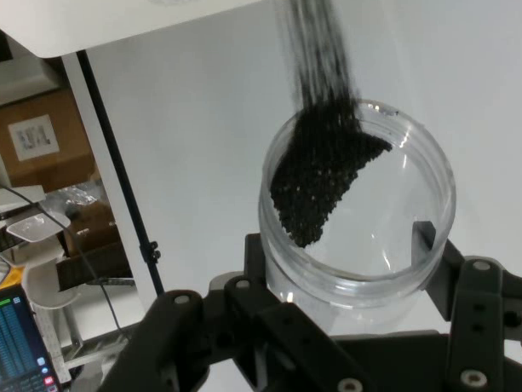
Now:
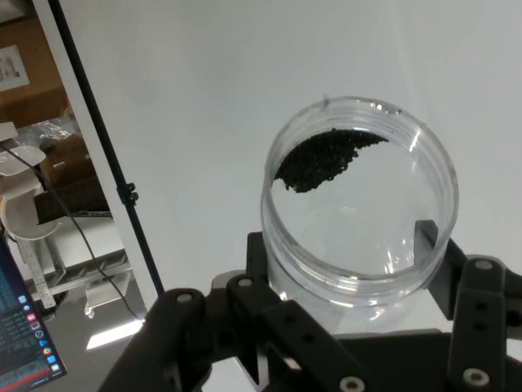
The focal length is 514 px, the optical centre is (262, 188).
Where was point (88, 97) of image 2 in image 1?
[115, 158]
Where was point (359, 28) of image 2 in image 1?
[375, 93]
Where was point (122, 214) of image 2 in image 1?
[144, 274]
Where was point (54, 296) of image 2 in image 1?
[70, 371]
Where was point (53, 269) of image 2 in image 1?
[70, 342]
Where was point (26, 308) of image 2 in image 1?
[44, 370]
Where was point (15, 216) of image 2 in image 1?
[36, 285]
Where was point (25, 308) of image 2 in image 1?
[43, 371]
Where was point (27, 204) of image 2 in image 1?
[49, 272]
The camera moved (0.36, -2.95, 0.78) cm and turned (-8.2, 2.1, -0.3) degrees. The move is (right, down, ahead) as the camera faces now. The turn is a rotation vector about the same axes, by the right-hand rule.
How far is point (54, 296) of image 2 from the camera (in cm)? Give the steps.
Match in image 1: (70, 371)
Lens distortion: small
Corrected for the turn = (70, 371) rotated by (8.2, -2.1, 0.3) degrees = (56, 293)
Shift in y = 293 - 296 = -3 px, too small to triangulate
Estimated depth: about 399.3 cm
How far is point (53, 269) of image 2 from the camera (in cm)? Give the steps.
Match in image 1: (70, 342)
Lens distortion: small
Corrected for the turn = (70, 342) rotated by (8.2, -2.1, 0.3) degrees = (54, 265)
Shift in y = 265 - 269 = -4 px, too small to triangulate
Estimated depth: about 386.9 cm
